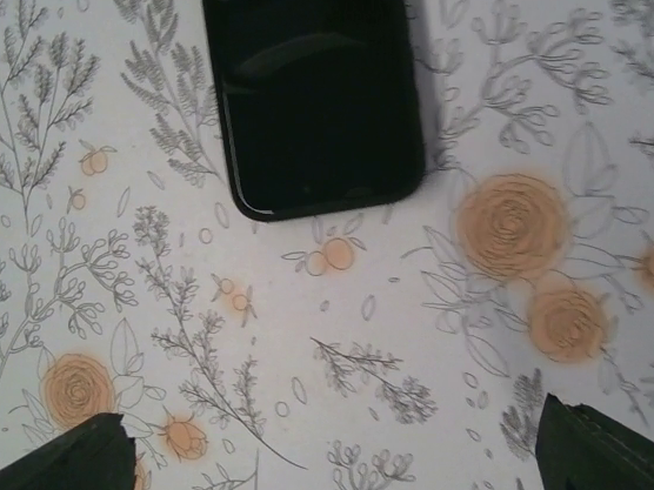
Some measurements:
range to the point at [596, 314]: 7.0 inches.
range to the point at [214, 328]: 8.4 inches.
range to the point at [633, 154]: 6.8 inches.
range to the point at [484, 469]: 7.5 inches.
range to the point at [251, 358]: 8.3 inches.
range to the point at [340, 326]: 7.9 inches.
